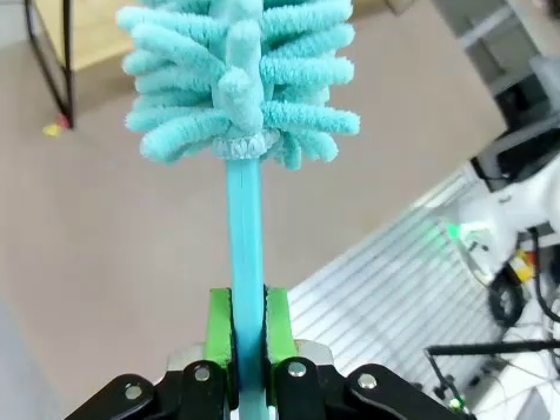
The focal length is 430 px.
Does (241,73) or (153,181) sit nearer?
(241,73)

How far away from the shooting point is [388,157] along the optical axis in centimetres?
84.4

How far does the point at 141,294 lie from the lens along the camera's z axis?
59.0cm

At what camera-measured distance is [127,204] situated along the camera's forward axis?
613 millimetres

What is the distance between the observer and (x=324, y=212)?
29.52 inches

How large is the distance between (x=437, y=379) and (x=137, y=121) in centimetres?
99.7

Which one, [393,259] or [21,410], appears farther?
[21,410]

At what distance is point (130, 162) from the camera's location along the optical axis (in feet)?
2.064

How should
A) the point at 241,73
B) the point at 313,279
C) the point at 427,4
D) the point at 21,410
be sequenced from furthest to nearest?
the point at 21,410 → the point at 427,4 → the point at 313,279 → the point at 241,73

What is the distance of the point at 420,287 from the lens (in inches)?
38.70

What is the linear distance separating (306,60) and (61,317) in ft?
1.838

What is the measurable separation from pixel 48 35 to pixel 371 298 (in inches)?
31.22

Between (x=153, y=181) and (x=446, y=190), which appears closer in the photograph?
(x=153, y=181)

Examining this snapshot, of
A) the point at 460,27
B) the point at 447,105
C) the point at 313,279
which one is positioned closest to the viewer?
the point at 313,279

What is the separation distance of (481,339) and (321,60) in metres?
1.134

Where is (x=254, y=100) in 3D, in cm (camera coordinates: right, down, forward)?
(-0.6, -2.7, 10.4)

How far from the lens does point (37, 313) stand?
520 millimetres

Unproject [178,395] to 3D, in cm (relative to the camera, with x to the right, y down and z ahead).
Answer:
(-2.5, 4.6, 9.8)

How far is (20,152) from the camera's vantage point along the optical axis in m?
0.560

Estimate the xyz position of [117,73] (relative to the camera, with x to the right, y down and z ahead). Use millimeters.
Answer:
(-269, -229, 653)

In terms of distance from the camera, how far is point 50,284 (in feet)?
1.765

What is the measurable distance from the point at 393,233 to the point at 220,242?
0.486 meters

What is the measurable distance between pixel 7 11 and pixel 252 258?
2004 mm
